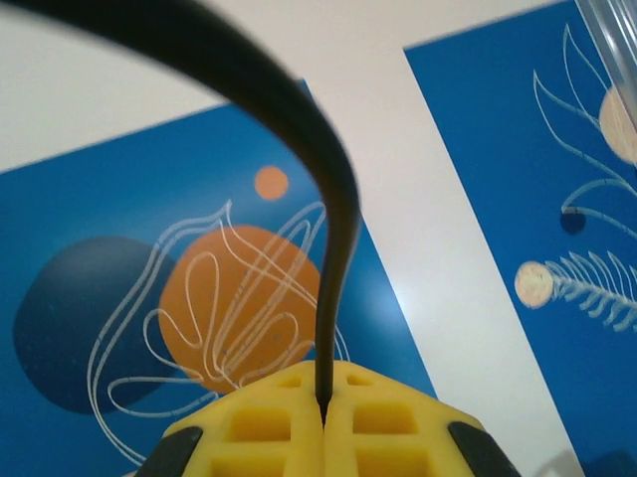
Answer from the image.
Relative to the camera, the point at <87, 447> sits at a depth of 0.345 meters.
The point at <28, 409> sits 0.340 meters from the camera.
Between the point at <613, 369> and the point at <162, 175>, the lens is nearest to the point at <162, 175>.
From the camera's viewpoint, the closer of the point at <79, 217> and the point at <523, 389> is the point at <79, 217>.
